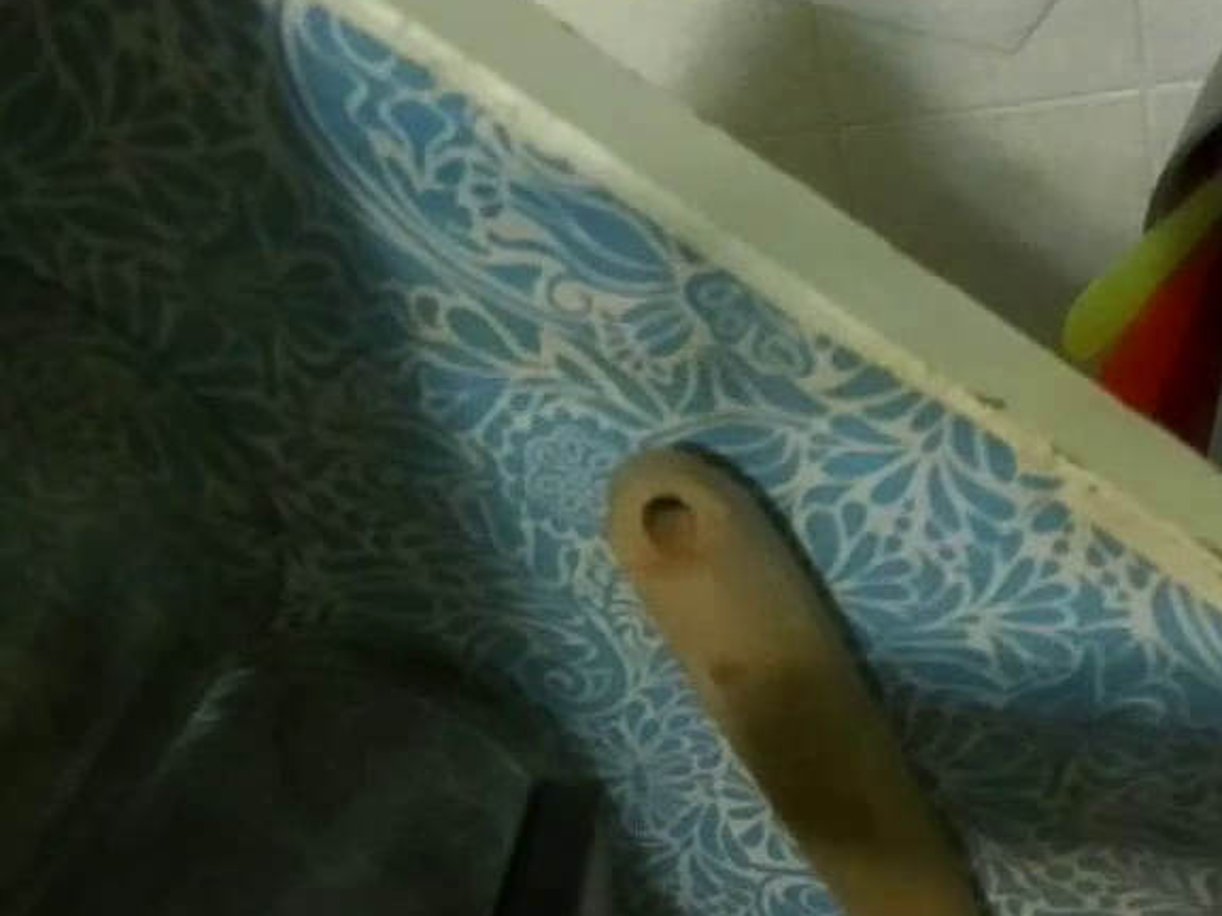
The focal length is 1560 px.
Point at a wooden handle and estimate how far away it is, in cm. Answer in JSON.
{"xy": [719, 574], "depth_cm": 21.7}
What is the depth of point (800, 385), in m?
0.207
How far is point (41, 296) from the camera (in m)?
0.224
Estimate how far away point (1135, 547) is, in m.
0.214
